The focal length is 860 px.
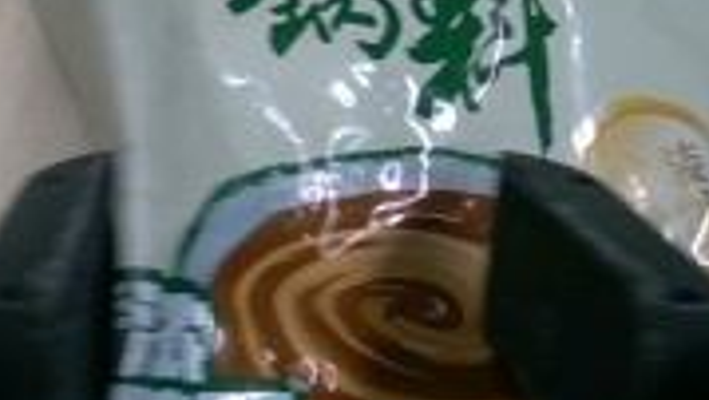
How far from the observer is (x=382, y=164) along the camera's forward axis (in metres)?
0.10

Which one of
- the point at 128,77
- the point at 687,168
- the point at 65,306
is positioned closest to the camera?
the point at 65,306

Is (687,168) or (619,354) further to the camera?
(687,168)

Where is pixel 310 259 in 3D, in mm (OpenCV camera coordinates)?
(-5, 6, 92)

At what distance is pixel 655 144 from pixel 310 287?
0.200 feet

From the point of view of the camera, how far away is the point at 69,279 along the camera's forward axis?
69mm

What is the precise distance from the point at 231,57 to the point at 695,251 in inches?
2.40

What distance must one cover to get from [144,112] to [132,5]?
0.064 ft

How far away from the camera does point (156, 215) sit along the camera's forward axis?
0.08m

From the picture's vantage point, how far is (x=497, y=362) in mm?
90

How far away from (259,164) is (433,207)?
22 millimetres

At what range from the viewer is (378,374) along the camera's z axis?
0.309ft

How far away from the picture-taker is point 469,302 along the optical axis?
0.09 meters

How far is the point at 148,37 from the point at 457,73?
43 mm

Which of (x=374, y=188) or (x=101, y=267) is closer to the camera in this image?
(x=101, y=267)

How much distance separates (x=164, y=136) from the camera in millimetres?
88

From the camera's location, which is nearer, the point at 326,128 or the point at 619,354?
the point at 619,354

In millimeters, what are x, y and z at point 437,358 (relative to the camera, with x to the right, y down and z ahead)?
(8, 16, 87)

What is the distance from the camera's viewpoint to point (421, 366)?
8.7cm

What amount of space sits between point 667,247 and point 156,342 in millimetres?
46

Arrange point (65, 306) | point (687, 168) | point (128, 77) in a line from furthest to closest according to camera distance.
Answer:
point (687, 168) → point (128, 77) → point (65, 306)

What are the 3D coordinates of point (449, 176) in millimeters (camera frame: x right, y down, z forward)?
(11, -3, 104)

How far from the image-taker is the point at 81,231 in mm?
75
